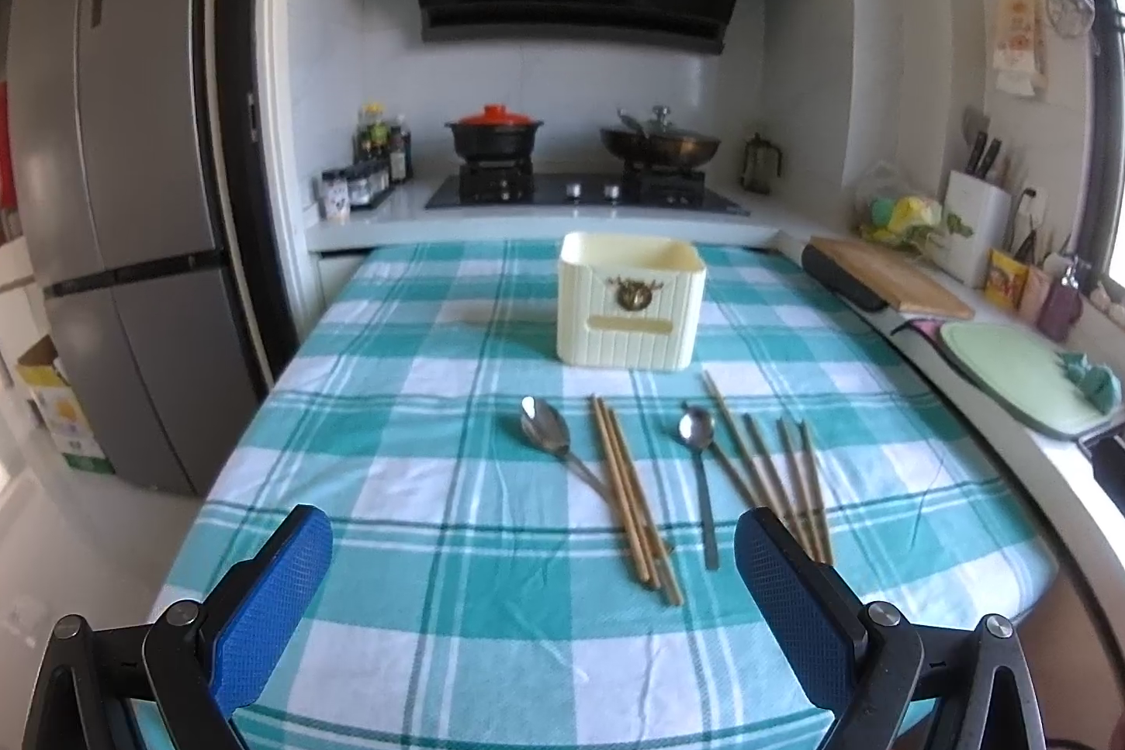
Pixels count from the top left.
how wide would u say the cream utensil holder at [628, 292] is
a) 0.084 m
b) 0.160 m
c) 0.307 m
b)
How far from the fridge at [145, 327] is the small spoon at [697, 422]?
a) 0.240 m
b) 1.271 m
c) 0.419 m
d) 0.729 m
b)
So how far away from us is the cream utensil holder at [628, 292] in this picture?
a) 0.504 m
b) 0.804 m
a)
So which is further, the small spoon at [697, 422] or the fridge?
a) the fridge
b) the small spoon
a)
